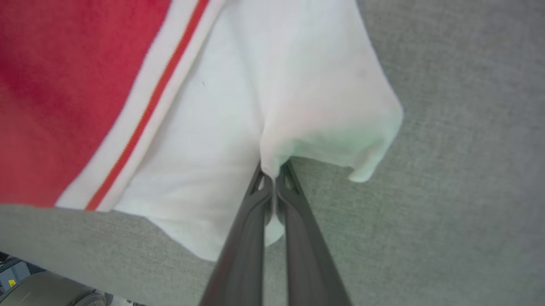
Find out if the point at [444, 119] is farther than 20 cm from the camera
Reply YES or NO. NO
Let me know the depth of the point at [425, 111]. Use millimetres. 86
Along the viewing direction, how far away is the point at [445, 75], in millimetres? 82
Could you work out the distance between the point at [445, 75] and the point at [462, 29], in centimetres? 1.9
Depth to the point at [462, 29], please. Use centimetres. 7.8
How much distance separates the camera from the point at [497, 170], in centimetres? 9.2
